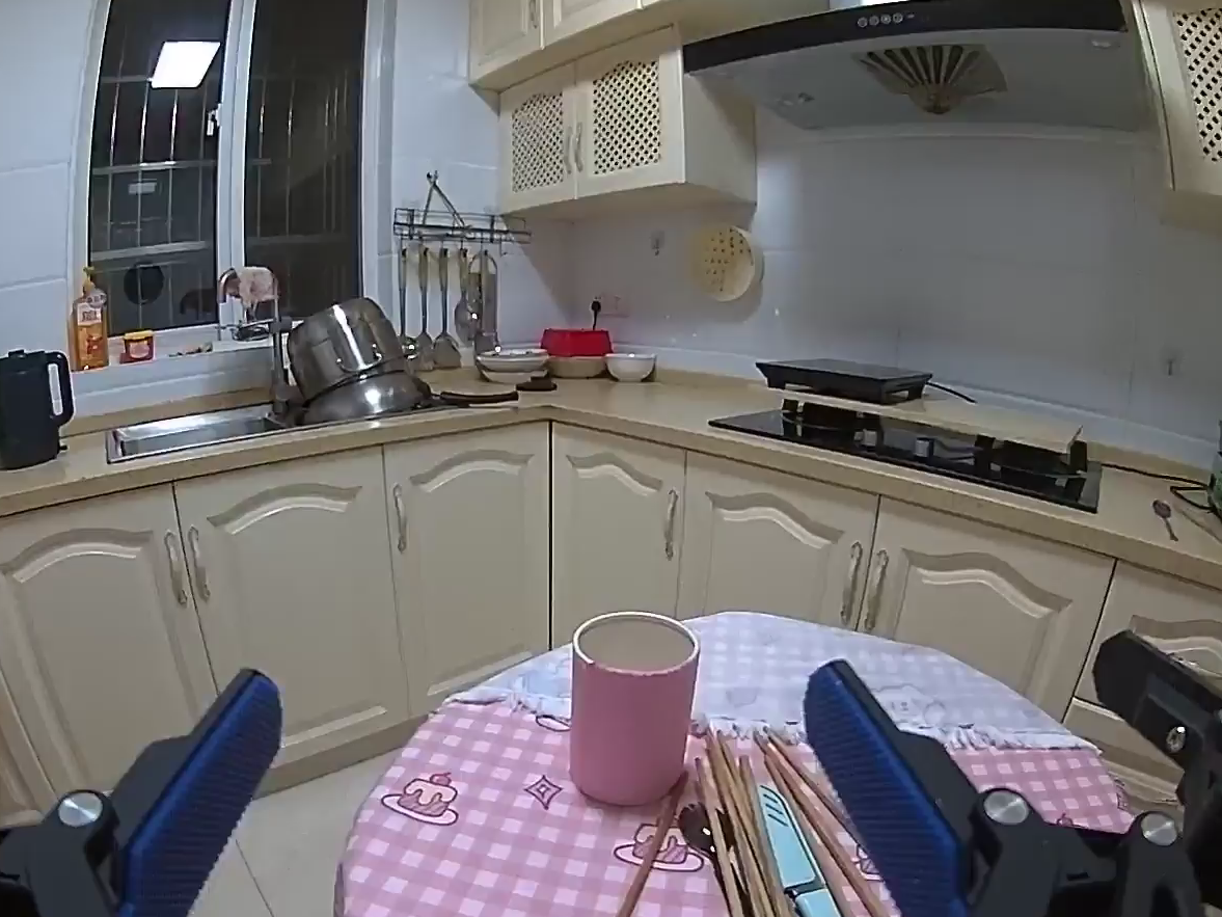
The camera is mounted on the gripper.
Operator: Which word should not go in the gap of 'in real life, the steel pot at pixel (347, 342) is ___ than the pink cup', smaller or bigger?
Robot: smaller
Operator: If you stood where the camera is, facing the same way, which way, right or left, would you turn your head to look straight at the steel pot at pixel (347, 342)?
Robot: left
